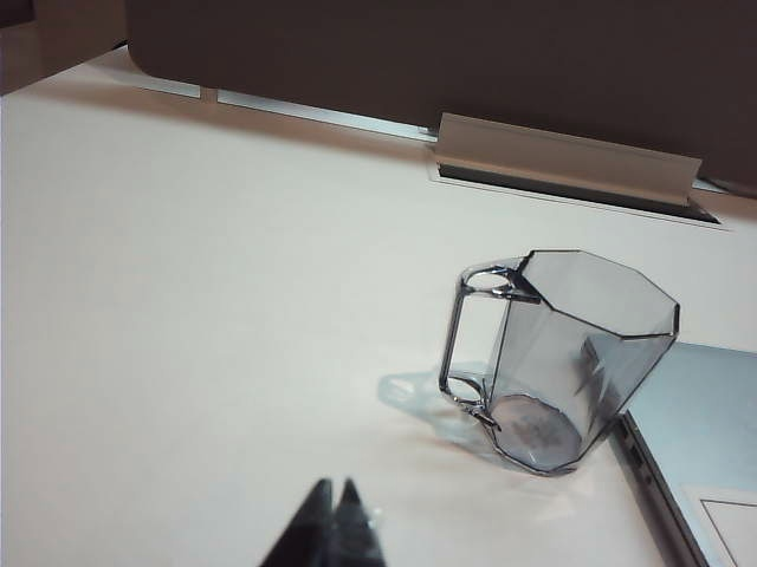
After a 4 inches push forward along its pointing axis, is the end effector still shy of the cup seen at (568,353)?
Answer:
Yes
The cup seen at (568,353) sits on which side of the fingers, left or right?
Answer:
It's right for the cup seen at (568,353).
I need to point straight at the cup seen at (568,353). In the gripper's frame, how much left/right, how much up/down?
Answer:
It's 3.7 inches to the right and 3.0 inches down in the gripper's frame.
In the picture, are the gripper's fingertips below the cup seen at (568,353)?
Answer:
Yes.
